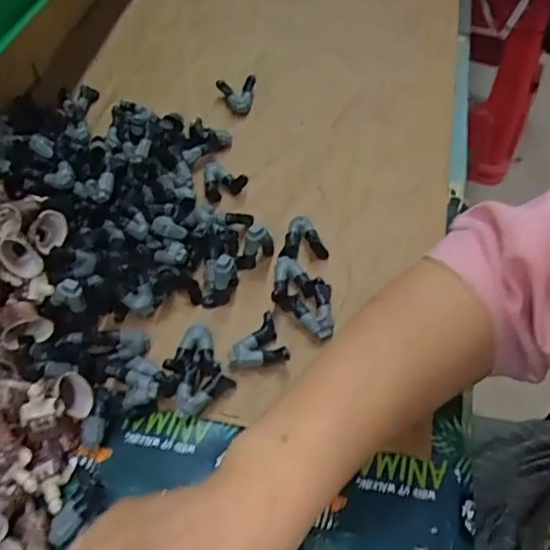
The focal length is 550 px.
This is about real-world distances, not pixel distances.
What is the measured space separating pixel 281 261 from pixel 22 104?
0.298m

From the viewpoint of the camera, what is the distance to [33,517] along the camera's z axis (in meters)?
0.304

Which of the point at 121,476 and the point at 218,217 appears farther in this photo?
the point at 218,217

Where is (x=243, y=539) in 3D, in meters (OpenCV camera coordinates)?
(-0.013, 0.109, 0.226)

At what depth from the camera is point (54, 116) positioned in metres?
0.511

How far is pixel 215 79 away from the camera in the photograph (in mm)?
544

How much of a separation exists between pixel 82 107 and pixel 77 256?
0.205m

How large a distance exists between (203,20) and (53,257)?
376 millimetres

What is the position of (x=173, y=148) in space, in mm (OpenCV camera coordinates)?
(-88, -110, 475)

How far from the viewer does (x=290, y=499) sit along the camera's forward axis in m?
0.239

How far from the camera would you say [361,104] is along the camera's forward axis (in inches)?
22.08

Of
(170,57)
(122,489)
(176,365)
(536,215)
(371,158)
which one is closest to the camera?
(536,215)

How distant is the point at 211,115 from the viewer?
0.534 m

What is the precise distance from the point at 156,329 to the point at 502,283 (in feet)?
0.783

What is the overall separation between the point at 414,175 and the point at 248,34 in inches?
9.66

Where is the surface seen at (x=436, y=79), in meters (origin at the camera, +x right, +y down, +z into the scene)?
(0.193, -0.233, 0.654)

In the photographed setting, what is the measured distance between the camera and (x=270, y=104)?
53.1cm

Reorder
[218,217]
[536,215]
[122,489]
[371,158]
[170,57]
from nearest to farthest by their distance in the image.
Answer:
[536,215]
[122,489]
[218,217]
[371,158]
[170,57]

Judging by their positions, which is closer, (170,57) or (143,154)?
(143,154)

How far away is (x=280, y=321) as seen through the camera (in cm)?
39.6

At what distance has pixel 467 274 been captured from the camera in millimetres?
286

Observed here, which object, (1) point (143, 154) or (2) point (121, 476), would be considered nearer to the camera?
(2) point (121, 476)

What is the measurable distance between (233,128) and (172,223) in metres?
0.160
